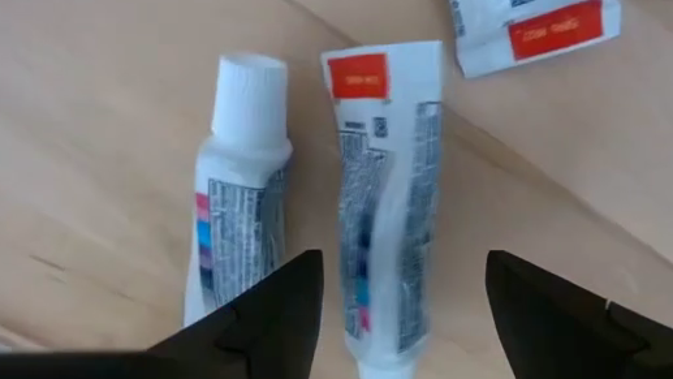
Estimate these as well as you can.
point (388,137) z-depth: 9.2 centimeters
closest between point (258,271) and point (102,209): point (258,271)
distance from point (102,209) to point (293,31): 7.8 centimeters
